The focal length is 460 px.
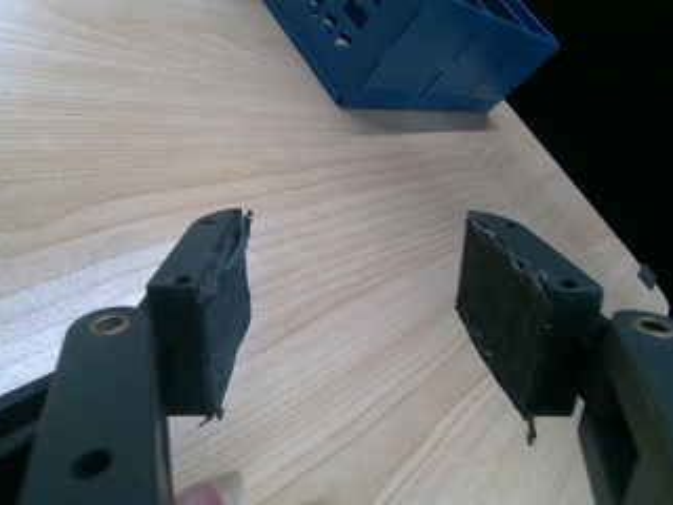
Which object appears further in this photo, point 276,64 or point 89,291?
point 276,64

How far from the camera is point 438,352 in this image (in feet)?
0.75

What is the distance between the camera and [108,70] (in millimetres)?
203

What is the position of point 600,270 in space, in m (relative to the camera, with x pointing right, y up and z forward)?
(0.245, -0.017, 0.428)

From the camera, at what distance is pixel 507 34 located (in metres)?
0.35

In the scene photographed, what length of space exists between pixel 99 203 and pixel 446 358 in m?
0.17

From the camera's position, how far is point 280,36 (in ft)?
1.04

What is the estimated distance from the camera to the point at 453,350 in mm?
235

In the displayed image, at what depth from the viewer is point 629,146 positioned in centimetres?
54.6

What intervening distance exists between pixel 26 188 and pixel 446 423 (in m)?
0.19

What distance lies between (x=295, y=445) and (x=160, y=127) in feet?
0.48

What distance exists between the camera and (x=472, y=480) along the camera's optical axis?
19.3 cm

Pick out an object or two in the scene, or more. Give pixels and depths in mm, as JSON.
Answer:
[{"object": "rack", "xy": [404, 53], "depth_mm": 295}]

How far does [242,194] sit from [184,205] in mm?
31

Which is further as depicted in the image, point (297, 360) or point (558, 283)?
point (297, 360)

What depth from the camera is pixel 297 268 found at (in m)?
0.20

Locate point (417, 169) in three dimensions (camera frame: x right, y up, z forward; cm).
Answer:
(5.7, 5.9, 32.6)

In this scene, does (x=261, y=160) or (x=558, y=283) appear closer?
(x=558, y=283)
